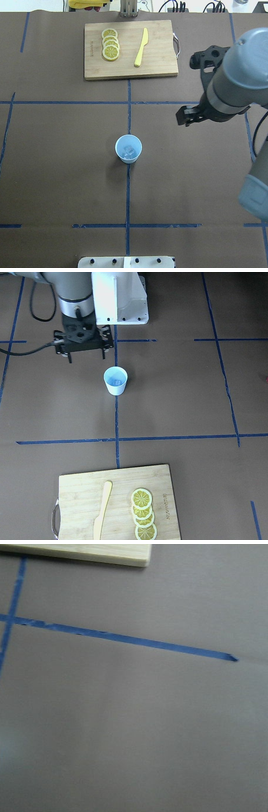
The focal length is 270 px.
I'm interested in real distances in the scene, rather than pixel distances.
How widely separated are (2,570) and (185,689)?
305 mm

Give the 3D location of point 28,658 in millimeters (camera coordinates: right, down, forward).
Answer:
(-143, -26, 360)

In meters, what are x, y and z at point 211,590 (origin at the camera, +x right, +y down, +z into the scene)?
(0.111, -0.126, 0.396)

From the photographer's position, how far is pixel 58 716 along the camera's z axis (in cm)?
35.6

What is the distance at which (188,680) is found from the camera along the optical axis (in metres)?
0.378

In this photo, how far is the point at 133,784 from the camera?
356 millimetres

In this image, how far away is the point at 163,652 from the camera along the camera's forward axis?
1.245ft

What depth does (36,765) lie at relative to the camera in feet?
1.135

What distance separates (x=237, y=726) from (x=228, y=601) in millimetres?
177

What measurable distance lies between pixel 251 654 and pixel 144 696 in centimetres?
16.4

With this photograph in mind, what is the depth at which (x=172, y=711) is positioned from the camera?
1.219ft

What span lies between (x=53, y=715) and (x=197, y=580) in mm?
278

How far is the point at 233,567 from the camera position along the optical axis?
40.4 centimetres

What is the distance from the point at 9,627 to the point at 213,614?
11.27 inches

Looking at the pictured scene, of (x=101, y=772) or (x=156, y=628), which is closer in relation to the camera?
(x=101, y=772)

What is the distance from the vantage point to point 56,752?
1.150 ft

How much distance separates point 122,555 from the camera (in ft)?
1.233

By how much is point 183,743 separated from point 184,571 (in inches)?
9.55

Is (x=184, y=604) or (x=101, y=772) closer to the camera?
(x=101, y=772)

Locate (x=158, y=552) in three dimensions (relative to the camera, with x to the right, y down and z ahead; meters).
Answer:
(0.035, -0.182, 0.395)
